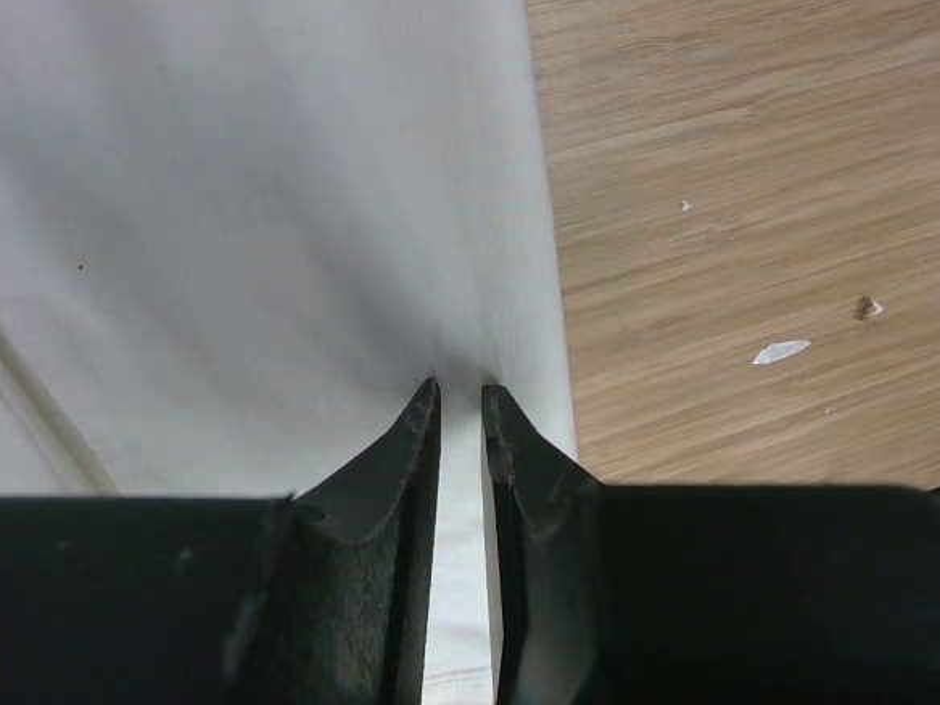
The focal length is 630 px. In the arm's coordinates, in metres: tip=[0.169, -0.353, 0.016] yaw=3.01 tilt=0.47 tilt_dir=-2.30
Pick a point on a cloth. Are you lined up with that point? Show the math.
Cloth: pixel (256, 206)
Spot straight below the gripper: (458, 388)
Error right in the picture ≈ -0.040 m
Error up in the picture ≈ 0.049 m
Picture right, in the arm's axes = (cos(yaw), sin(yaw)) = (cos(3.01), sin(3.01)) = (-0.991, 0.131)
Picture up, in the arm's axes = (-sin(yaw), cos(yaw)) = (-0.131, -0.991)
Move = error right * picture right + error up * picture up = -0.040 * (-0.991, 0.131) + 0.049 * (-0.131, -0.991) = (0.033, -0.054) m
New position = tip + move = (0.169, -0.353) + (0.033, -0.054) = (0.202, -0.407) m
Distance to move = sqrt(0.033^2 + (-0.054)^2) = 0.063 m
Lined up (within 0.02 m)? 0.063 >= 0.02, so no
